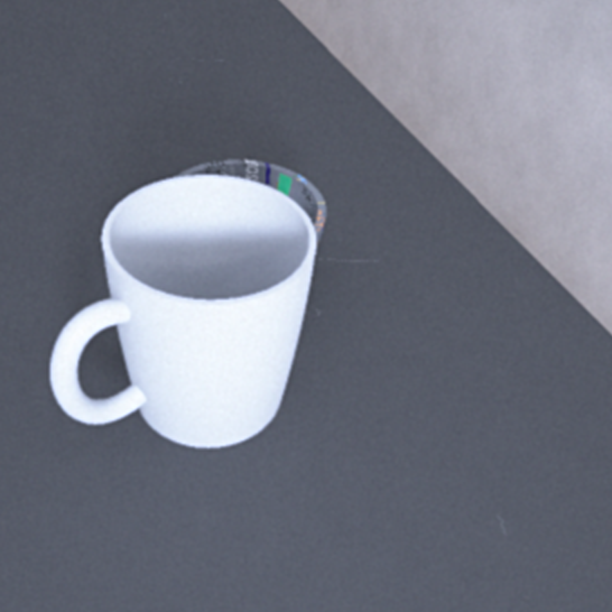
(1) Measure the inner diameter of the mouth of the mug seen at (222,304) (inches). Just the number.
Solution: 3.2
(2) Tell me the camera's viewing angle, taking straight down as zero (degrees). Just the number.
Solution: 47
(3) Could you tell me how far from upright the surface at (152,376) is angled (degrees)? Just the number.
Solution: 5
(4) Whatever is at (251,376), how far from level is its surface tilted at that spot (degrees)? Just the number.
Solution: 86
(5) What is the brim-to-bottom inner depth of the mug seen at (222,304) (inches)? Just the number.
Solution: 3.6
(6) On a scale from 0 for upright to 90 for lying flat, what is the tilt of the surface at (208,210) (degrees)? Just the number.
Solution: 2
